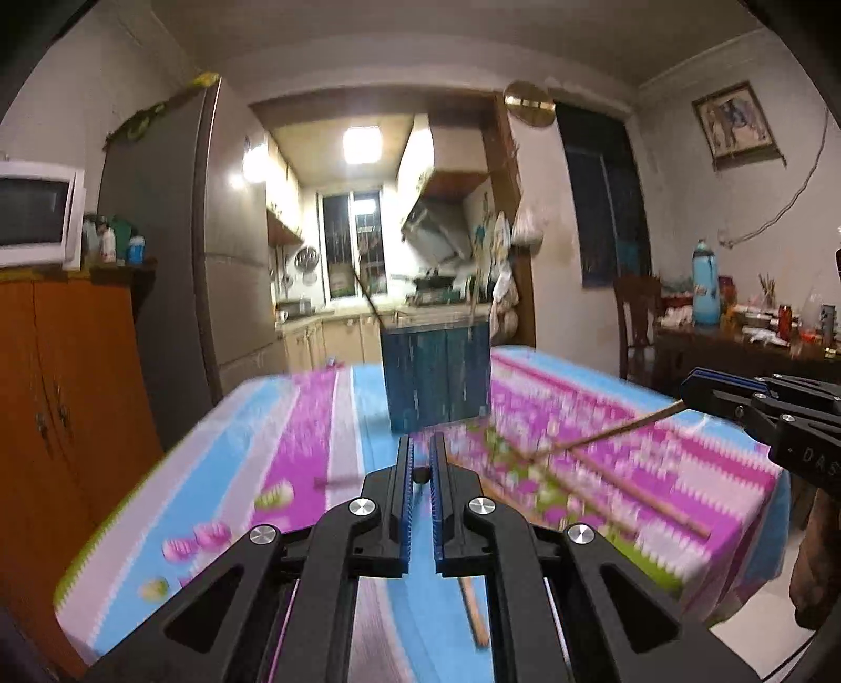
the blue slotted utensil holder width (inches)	5
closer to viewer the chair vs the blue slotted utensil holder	blue slotted utensil holder
